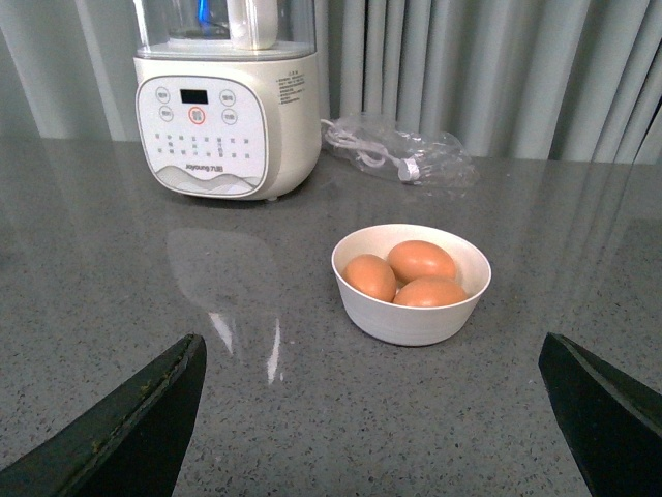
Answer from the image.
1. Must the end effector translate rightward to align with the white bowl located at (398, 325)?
Yes
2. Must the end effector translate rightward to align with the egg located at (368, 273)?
Yes
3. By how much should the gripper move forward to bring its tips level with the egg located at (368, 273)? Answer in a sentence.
Looking down the gripper's axis, the fingertips are behind the egg located at (368, 273) by 7.2 inches.
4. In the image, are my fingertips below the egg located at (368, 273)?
Yes.
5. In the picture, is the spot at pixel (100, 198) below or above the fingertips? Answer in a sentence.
In the picture, the spot at pixel (100, 198) is above the fingertips.
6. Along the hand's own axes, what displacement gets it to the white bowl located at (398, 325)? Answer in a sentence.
It's 1.4 inches to the right, 4.4 inches down and 5.6 inches forward.
